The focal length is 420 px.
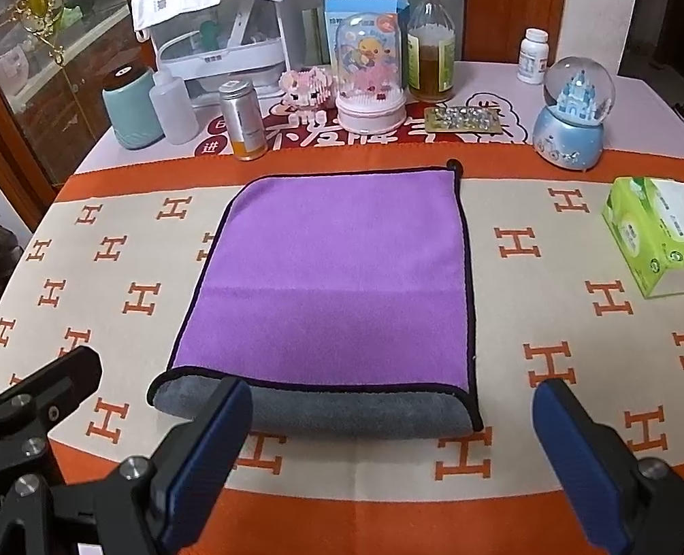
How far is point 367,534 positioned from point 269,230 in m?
0.34

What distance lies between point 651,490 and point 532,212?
0.44 m

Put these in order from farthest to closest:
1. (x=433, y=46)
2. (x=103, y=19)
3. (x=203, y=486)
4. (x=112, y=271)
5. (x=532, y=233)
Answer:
(x=103, y=19) > (x=433, y=46) > (x=112, y=271) > (x=532, y=233) > (x=203, y=486)

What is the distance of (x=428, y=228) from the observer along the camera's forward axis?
454 millimetres

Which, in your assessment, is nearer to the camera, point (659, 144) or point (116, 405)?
point (116, 405)

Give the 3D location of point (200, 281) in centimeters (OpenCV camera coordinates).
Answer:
(-16.1, 0.5, 45.4)

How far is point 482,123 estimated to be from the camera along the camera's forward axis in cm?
57.6

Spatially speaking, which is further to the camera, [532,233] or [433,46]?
[433,46]

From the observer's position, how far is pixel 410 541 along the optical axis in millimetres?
275

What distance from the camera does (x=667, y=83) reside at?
206.5 cm

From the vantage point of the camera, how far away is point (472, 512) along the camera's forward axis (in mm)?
281

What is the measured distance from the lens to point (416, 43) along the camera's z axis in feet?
1.81

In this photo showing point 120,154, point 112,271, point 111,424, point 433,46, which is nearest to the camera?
point 111,424

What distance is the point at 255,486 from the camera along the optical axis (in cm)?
31.6

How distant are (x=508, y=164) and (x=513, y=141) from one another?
0.201ft

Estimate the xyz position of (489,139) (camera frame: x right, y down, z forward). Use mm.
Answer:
(210, -202, 554)

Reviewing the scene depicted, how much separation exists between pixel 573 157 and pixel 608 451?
493mm

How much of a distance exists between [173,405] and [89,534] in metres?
0.30

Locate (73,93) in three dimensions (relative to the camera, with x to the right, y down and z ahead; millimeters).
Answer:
(-809, -523, 950)

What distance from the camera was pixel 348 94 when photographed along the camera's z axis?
0.57 meters

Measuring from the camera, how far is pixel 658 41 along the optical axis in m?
2.24

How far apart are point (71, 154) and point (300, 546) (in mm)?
1376
